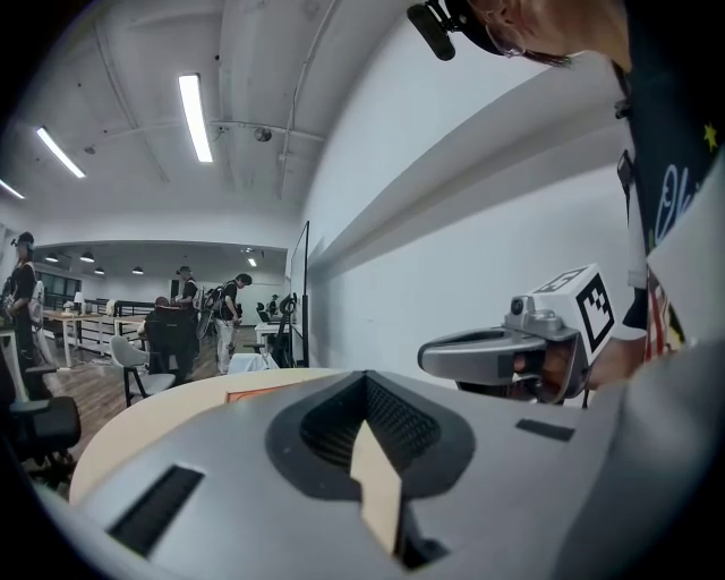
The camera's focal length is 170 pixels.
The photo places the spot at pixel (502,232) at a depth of 14.7 inches.
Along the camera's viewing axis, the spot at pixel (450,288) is 20.8 inches out.
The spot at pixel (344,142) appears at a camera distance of 41.4 inches.
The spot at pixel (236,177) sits 90.3 inches from the camera.
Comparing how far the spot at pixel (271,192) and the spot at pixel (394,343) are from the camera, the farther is the spot at pixel (271,192).
